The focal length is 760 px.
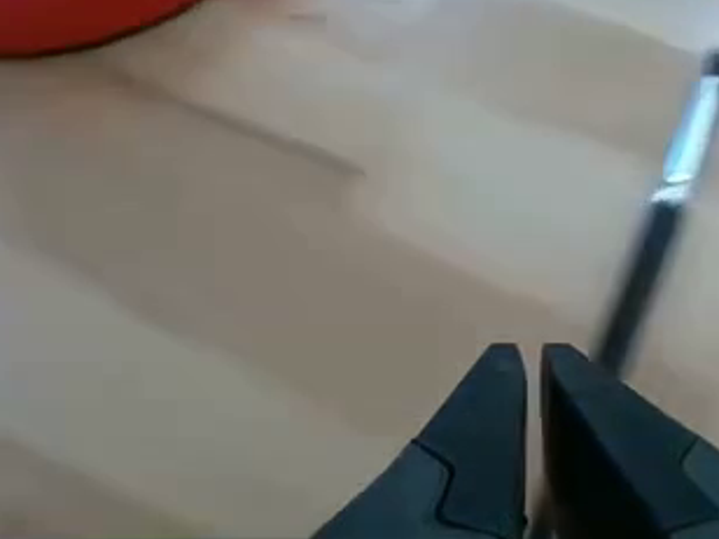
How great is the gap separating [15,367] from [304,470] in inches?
2.78

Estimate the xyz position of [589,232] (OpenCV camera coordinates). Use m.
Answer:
(0.054, -0.009, 0.172)

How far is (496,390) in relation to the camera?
8.7cm

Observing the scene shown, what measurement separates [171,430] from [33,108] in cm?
10.4

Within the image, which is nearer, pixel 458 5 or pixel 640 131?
pixel 640 131

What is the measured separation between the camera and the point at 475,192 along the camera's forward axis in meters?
0.182

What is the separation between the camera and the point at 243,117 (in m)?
0.205

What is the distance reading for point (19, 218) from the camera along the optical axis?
20.0cm

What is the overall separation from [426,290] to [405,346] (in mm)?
14

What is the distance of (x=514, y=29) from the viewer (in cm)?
20.6

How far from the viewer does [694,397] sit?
0.150 m

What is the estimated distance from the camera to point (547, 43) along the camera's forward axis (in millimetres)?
201

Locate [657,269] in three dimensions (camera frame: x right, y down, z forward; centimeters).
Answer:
(6.7, 0.0, 16.4)

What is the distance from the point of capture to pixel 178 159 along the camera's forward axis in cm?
20.1

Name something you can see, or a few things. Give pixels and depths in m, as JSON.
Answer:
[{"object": "brush", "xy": [659, 229], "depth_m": 0.169}]

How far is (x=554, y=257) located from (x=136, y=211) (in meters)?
0.102

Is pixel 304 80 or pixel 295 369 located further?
pixel 304 80
